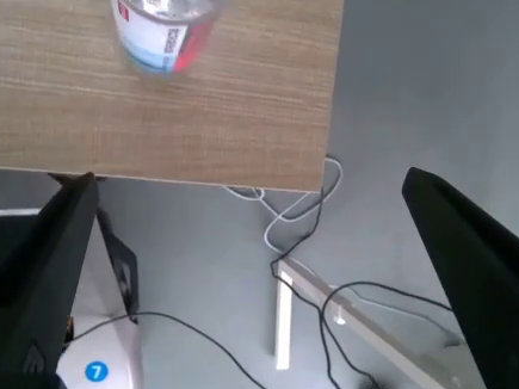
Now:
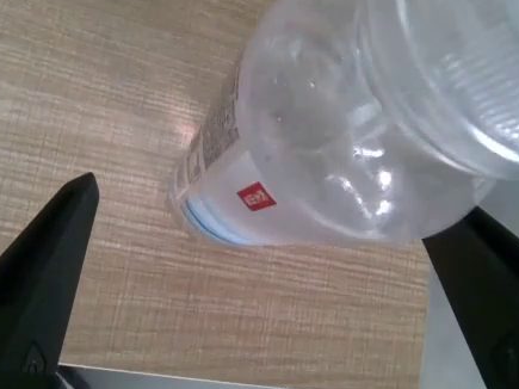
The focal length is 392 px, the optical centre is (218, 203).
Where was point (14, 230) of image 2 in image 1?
[15, 84]
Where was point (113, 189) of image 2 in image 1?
[81, 48]
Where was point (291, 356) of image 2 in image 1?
[223, 162]
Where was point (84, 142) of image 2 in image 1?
[52, 13]
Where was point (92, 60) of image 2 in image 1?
out of view
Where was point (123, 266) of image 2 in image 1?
[95, 104]
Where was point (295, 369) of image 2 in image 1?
[226, 171]
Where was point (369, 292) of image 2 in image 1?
[281, 116]
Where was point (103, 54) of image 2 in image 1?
out of view
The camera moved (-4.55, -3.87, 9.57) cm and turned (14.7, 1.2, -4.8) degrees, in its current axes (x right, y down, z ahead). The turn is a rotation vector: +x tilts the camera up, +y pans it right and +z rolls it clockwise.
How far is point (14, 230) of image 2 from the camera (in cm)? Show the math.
In image 1: (15, 84)
Lens distortion: small
Without the rotation = (15, 84) rotated by (-14.7, -1.2, 4.8) degrees = (21, 171)
Shift in y = 171 - 230 = -59 px
Pixels from centre = 171 - 203 = -32 px
Depth = (focal length * move down - pixels from centre * move ahead) / shift = (392 * (-3.87) - (-32) * 9.57) / (-59) = (-1517.04 - (-306.24)) / (-59) = -1210.8 / (-59) = 20.5 cm
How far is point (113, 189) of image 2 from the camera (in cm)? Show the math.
In image 1: (81, 48)
Lens distortion: small
Without the rotation = (81, 48) rotated by (-14.7, -1.2, 4.8) degrees = (90, 145)
Shift in y = 145 - 189 = -44 px
Pixels from centre = 145 - 203 = -58 px
Depth = (focal length * move down - pixels from centre * move ahead) / shift = (392 * (-3.87) - (-58) * 9.57) / (-44) = (-1517.04 - (-555.06)) / (-44) = -961.98 / (-44) = 21.9 cm
